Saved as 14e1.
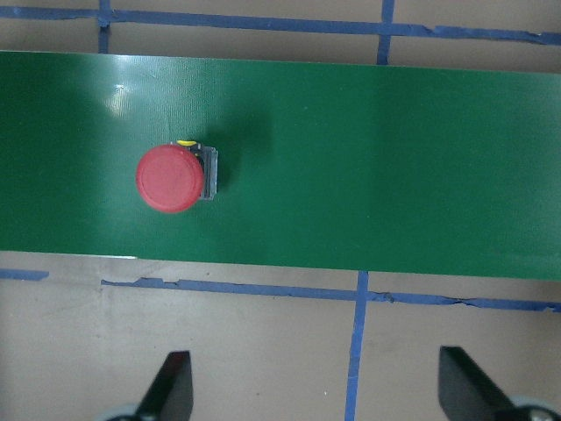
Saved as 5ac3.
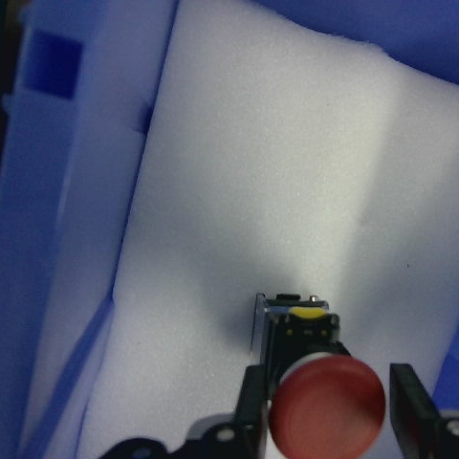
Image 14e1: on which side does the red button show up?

left

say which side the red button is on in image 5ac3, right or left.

right

